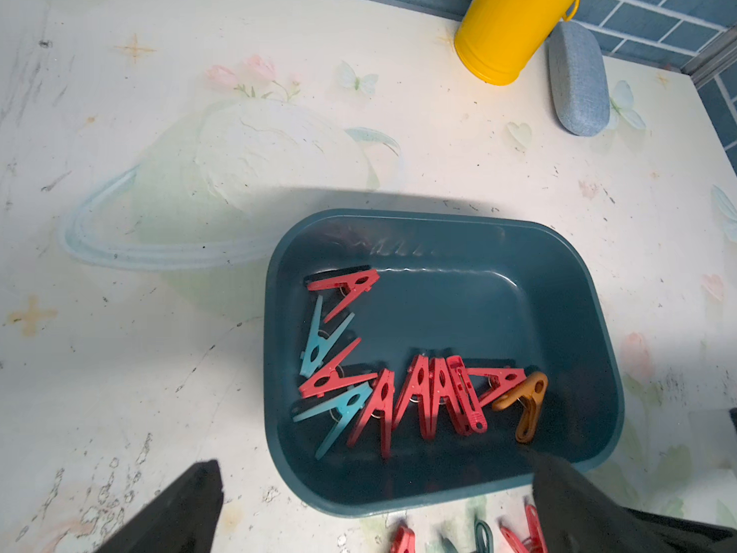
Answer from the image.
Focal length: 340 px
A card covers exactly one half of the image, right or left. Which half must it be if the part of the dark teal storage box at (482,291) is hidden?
right
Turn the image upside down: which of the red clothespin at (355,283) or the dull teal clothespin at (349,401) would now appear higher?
the dull teal clothespin
